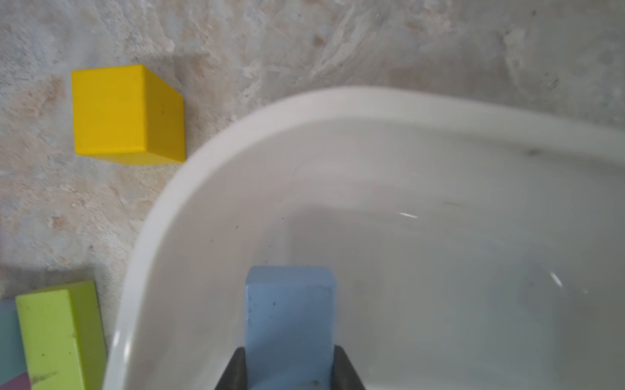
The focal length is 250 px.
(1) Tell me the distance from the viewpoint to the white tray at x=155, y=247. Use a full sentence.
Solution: Relative to the camera, the white tray at x=155, y=247 sits at a depth of 5.2 centimeters.
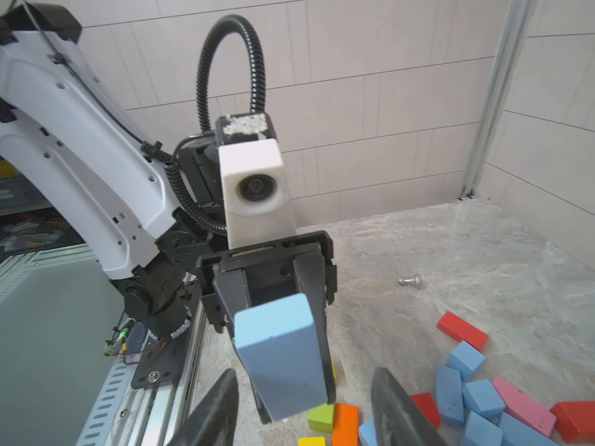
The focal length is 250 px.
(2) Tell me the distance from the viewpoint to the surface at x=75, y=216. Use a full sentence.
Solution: Relative to the camera, the surface at x=75, y=216 sits at a depth of 30.0 centimeters.
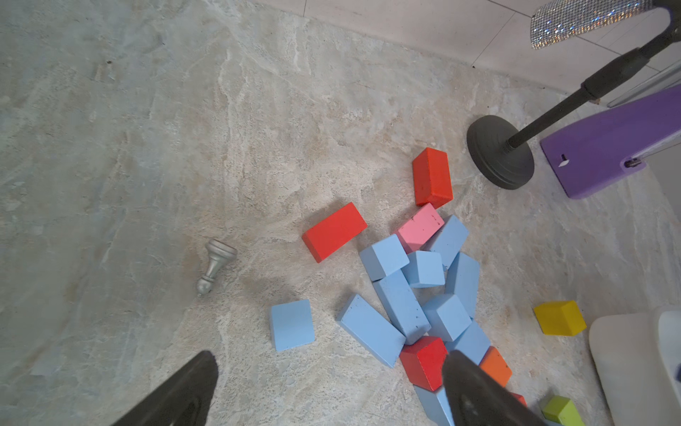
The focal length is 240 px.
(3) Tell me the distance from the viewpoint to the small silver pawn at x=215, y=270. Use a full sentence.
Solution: Relative to the camera, the small silver pawn at x=215, y=270 sits at a depth of 18.5 centimeters.
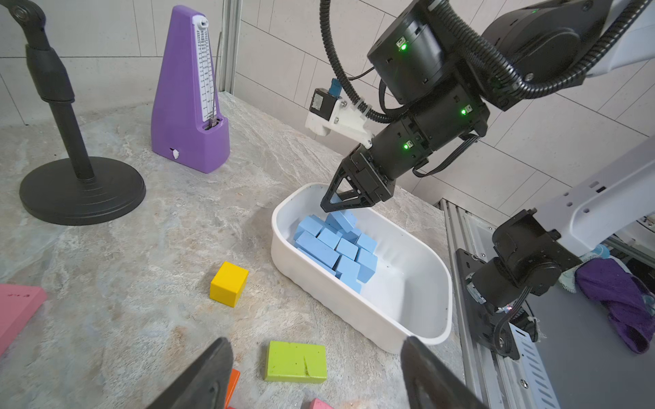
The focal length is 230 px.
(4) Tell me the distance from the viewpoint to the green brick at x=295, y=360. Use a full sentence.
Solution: Relative to the camera, the green brick at x=295, y=360 sits at a depth of 22.2 centimeters.
